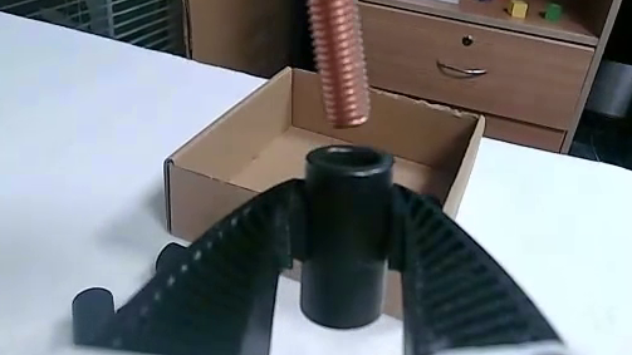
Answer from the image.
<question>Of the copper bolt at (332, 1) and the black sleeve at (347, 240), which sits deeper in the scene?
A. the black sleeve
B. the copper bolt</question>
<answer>A</answer>
